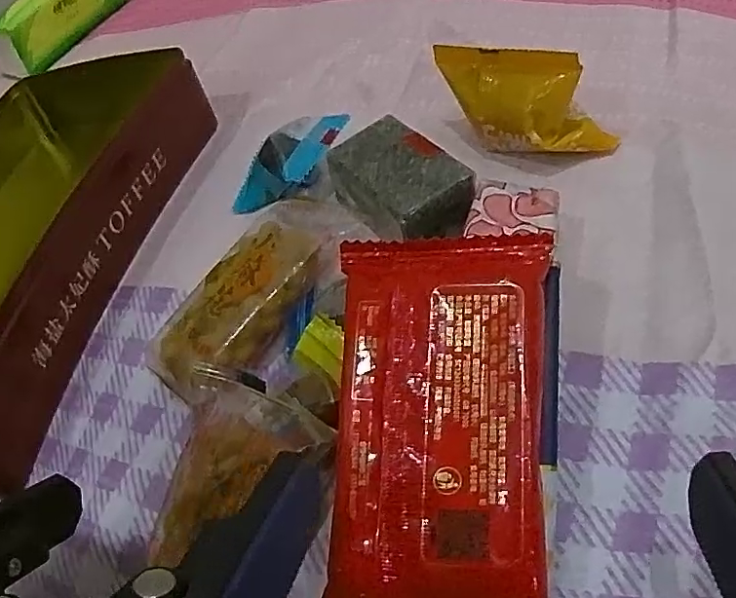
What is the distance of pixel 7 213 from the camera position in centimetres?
34.4

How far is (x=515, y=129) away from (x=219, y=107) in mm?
188

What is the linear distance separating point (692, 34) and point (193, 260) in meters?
0.290

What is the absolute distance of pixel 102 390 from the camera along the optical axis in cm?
23.9

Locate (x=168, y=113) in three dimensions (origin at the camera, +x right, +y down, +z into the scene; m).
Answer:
(-0.106, -0.093, 0.288)

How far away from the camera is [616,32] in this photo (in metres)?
0.296

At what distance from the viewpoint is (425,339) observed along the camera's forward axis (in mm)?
163

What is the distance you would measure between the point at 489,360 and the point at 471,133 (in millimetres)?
149

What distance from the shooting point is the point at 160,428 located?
217 mm

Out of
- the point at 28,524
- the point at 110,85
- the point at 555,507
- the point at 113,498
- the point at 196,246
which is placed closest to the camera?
the point at 28,524

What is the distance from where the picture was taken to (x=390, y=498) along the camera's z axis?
0.148 meters

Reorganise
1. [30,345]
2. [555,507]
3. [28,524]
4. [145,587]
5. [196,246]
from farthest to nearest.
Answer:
[196,246] > [30,345] > [555,507] > [28,524] > [145,587]

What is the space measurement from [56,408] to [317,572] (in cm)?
14.5

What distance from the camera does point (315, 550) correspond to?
17.8 cm

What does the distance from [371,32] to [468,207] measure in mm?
184

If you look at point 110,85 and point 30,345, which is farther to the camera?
point 110,85

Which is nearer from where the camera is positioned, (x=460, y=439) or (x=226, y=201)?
(x=460, y=439)

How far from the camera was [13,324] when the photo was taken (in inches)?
8.53

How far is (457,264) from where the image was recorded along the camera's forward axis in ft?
0.556

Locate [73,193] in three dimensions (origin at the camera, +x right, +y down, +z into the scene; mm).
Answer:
(-132, -45, 240)

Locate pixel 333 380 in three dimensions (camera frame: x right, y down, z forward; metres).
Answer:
(-0.011, 0.025, 0.188)

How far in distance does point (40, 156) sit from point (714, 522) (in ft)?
1.421
